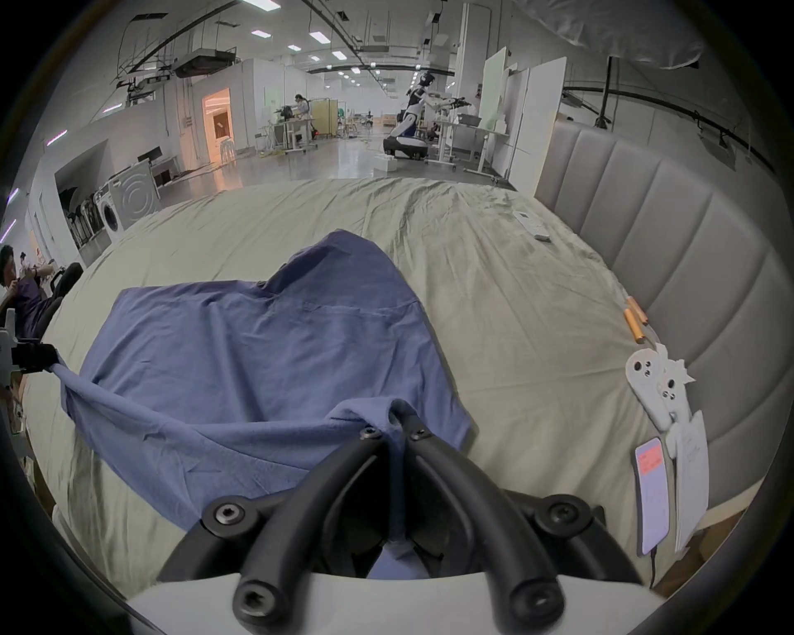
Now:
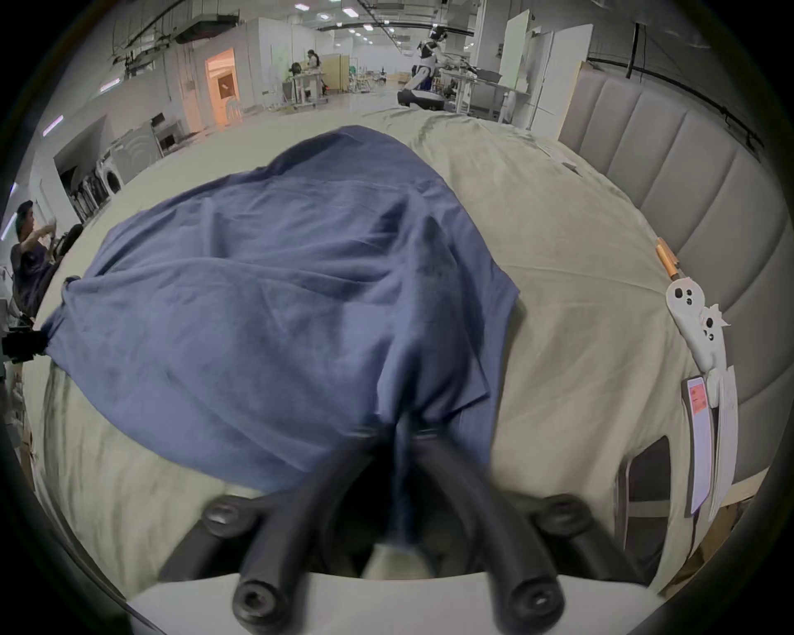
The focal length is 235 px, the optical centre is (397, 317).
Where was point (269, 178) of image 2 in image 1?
[269, 297]
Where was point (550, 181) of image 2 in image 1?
[521, 267]
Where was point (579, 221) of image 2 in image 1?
[544, 315]
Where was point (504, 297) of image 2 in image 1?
[460, 426]
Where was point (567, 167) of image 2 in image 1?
[539, 240]
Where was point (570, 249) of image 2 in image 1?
[528, 356]
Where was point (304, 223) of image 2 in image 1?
[306, 356]
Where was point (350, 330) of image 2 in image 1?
hidden
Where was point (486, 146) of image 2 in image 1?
[463, 232]
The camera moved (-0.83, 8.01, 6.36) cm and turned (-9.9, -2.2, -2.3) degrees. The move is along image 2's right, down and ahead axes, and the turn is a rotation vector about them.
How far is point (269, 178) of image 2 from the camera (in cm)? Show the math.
Match in image 1: (269, 297)
Lens distortion: too large to triangulate
Estimated depth ~ 22.2 cm
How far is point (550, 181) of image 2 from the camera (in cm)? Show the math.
Match in image 1: (521, 267)
Lens distortion: too large to triangulate
Estimated depth ~ 29.3 cm
